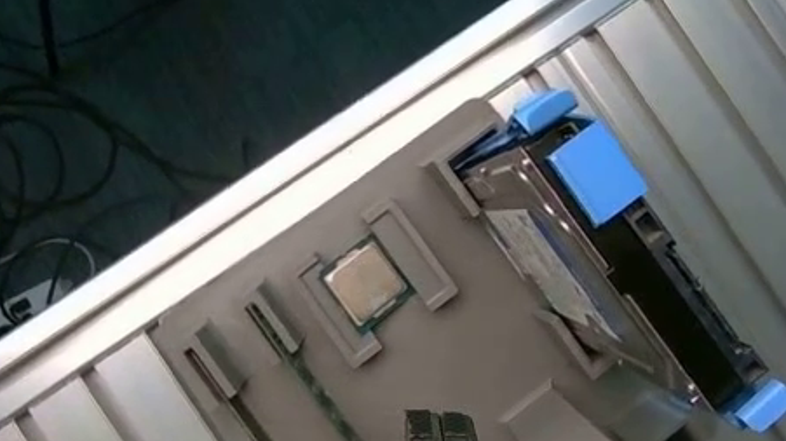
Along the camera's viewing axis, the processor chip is 34 centimetres out.
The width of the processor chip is 3 centimetres.
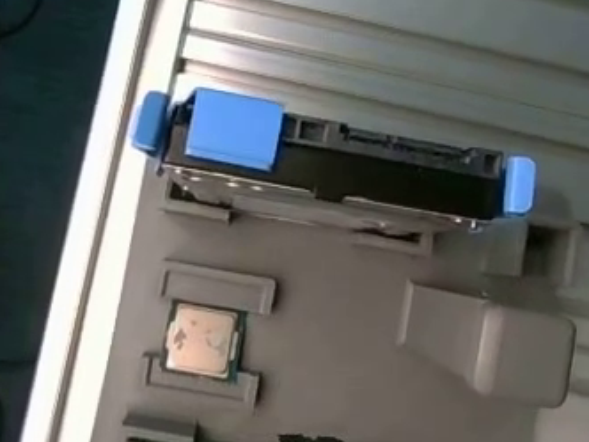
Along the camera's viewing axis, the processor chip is 34 centimetres out.
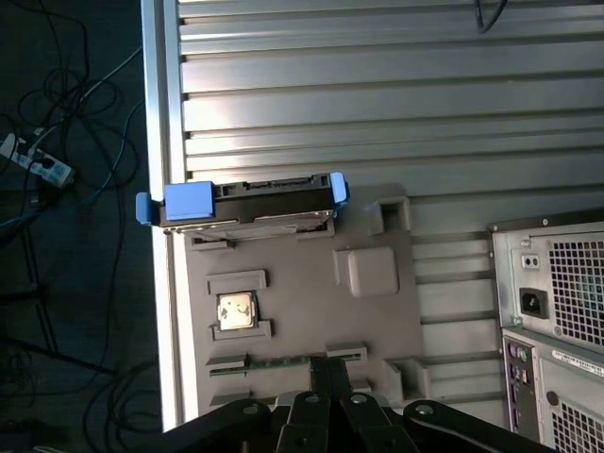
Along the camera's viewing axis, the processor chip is 34 centimetres out.
